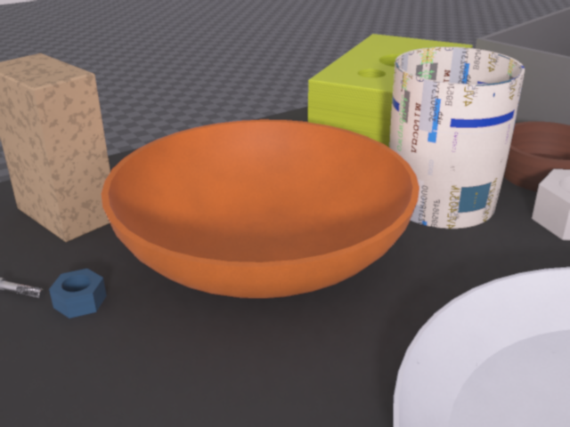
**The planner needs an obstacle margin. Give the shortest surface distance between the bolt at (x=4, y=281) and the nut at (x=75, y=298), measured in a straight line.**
About 0.7 centimetres

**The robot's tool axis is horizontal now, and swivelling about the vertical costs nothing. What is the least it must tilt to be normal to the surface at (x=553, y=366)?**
About 90°

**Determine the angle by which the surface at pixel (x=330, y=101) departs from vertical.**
About 0°

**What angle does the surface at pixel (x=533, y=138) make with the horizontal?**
About 82°

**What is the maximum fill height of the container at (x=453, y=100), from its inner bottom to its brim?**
About 7.5 centimetres

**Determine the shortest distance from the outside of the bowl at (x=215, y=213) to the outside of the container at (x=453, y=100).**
About 0.6 centimetres

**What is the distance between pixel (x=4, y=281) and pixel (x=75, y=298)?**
About 4.2 centimetres

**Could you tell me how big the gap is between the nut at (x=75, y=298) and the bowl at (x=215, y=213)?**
About 1.8 centimetres

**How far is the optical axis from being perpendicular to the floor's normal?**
About 30°

